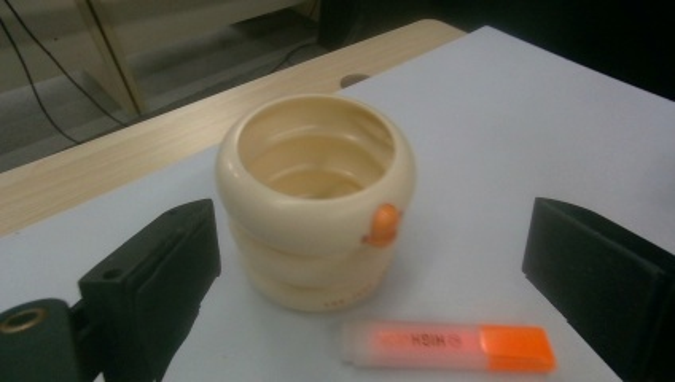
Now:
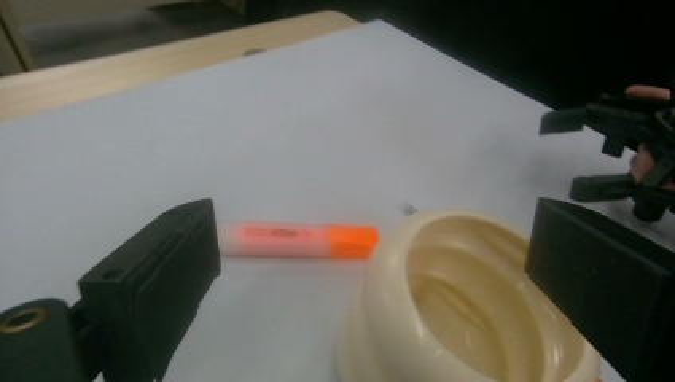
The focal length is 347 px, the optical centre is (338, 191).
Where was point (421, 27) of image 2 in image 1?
[533, 28]
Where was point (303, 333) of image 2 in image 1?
out of view
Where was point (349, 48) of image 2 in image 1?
[459, 66]
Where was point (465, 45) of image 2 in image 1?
[595, 45]
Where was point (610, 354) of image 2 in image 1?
on the gripper
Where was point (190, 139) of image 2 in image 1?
hidden
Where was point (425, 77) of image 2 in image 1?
[557, 95]
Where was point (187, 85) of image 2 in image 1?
hidden
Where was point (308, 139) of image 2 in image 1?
[431, 193]
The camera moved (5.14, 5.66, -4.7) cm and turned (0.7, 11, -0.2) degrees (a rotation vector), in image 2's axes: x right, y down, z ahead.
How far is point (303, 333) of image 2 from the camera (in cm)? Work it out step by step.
Match in image 1: out of view, so can't triangulate
Depth by eye ≈ 21.5 cm
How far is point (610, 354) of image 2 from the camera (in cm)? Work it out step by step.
Match in image 1: it moves with the camera, so can't triangulate
Depth by eye ≈ 6.8 cm
